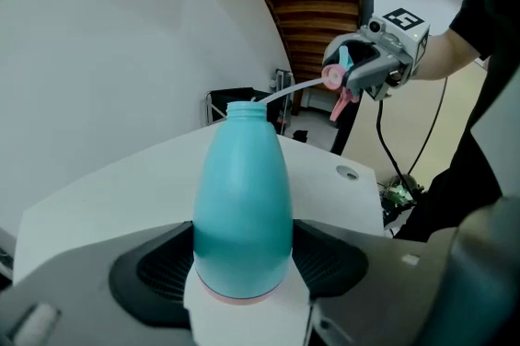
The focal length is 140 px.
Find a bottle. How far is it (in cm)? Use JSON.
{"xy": [242, 221], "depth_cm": 6.6}
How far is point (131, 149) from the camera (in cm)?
86.2
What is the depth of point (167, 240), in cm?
5.6
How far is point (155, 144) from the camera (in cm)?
101.3
